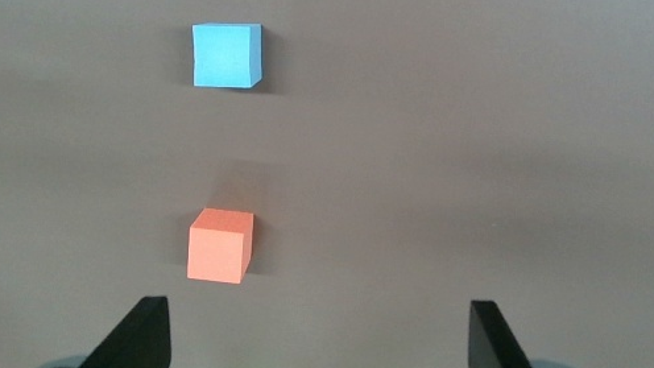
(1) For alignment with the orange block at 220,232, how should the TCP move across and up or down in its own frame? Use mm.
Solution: left: 138 millimeters and down: 105 millimeters
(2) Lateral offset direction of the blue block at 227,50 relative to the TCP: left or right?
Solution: left
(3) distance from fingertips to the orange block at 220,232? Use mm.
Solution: 432 millimeters
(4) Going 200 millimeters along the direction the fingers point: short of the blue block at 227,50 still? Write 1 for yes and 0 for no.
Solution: 1
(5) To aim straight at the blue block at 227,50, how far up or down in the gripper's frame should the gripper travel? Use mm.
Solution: up: 94 millimeters
